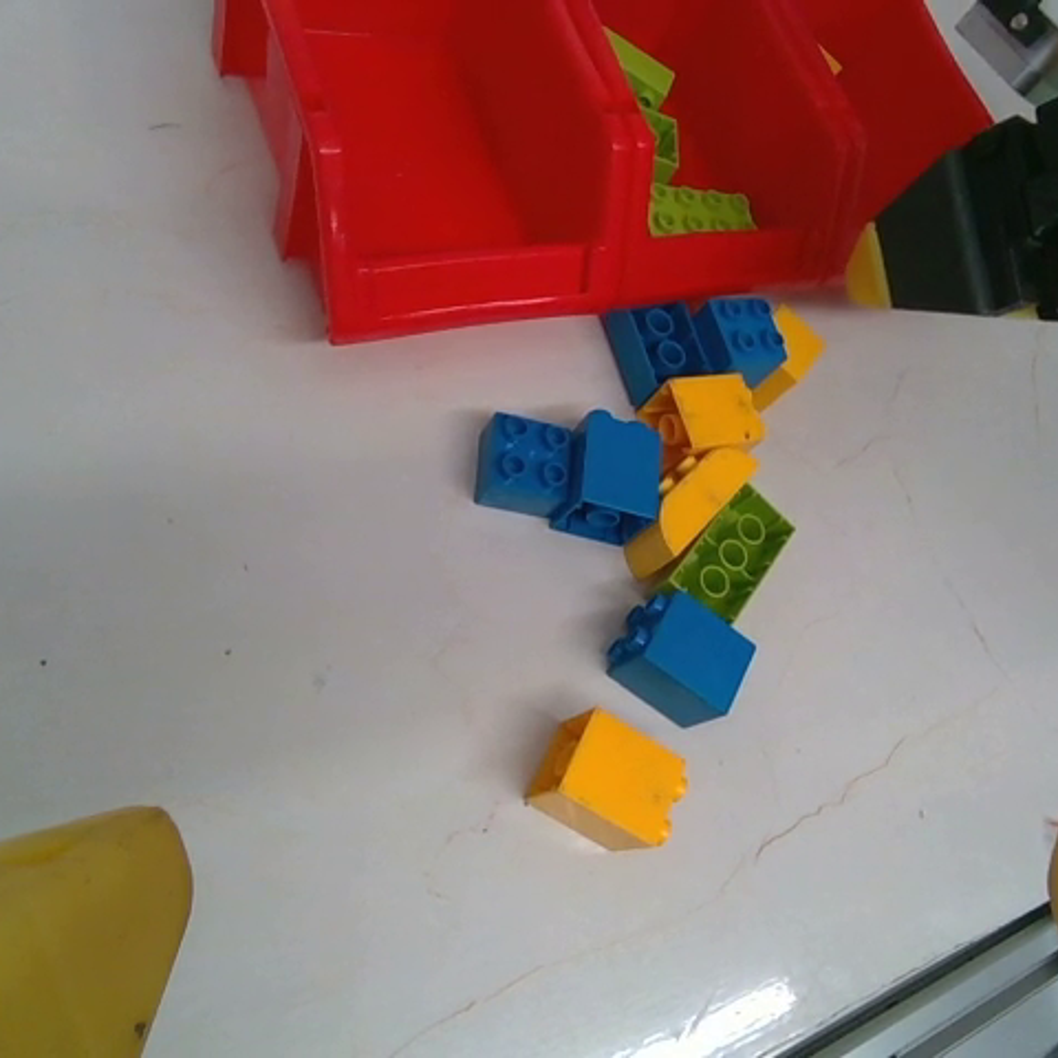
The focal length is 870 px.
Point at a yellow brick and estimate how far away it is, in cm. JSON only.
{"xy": [609, 781], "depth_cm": 28.3}
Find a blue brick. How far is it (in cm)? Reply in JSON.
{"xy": [677, 660], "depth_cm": 30.9}
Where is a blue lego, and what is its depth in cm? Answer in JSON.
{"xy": [741, 340], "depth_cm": 36.9}
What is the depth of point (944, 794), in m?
0.379
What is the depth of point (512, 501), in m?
0.327
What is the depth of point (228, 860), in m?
0.256
